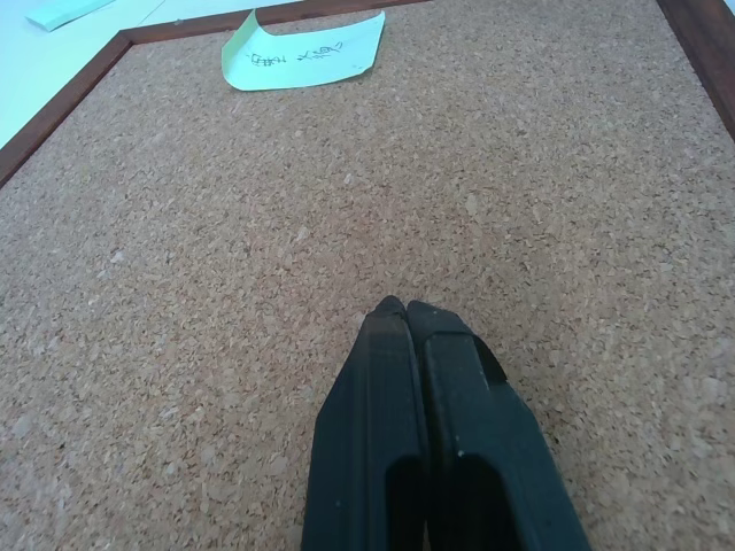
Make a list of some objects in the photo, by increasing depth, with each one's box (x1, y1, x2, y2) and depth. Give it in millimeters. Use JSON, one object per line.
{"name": "cork board", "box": [0, 0, 735, 550], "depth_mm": 132}
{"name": "green sticky note", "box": [222, 10, 385, 91], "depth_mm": 204}

